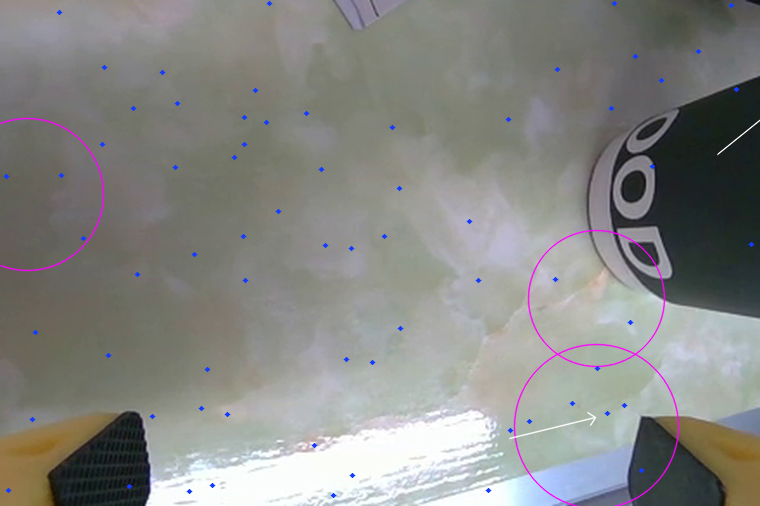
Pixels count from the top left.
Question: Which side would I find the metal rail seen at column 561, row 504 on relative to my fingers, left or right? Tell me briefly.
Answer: Easy: right.

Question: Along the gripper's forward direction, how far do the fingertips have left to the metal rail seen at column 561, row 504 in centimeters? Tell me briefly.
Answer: 7 cm along the approach axis.

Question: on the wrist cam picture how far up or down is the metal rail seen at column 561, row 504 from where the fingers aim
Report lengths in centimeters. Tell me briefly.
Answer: Jog 12 cm down.

